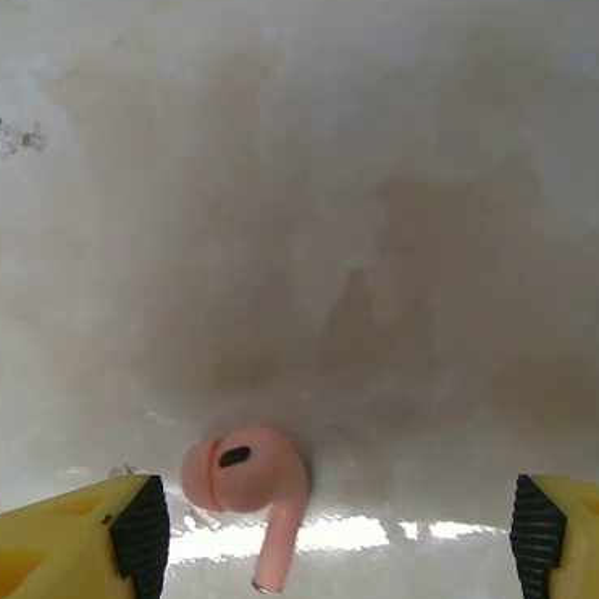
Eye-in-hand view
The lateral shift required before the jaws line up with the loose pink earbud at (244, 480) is 17 mm to the left.
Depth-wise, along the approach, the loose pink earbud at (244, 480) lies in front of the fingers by 14 mm.
